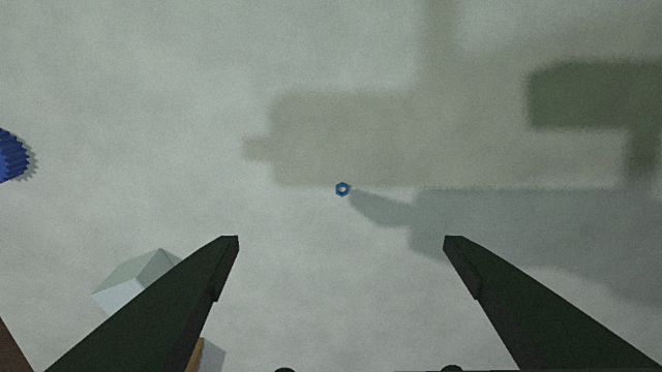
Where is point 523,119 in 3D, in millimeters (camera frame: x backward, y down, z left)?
(-230, -49, -142)

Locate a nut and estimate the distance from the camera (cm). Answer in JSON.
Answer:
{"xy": [341, 193], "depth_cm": 24.4}

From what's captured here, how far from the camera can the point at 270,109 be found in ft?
0.723

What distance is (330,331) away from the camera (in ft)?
1.006

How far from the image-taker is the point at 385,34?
0.670 ft

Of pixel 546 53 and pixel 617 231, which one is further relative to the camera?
pixel 617 231

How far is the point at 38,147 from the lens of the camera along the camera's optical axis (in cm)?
22.5

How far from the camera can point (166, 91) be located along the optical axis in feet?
0.700

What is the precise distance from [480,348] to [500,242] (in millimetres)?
131

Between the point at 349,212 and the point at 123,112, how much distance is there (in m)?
0.179

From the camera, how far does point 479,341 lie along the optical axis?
320 millimetres

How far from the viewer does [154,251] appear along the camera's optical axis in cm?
25.9

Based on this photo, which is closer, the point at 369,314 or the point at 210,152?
the point at 210,152

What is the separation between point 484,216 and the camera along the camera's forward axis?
10.28 inches

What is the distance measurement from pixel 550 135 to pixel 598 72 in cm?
5.0

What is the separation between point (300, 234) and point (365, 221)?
2.18 inches

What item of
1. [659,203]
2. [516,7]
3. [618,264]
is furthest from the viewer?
[618,264]

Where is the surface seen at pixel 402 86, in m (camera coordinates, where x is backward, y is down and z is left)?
(-0.217, -0.069, -0.050)

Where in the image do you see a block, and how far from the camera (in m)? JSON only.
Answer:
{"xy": [130, 280], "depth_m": 0.227}
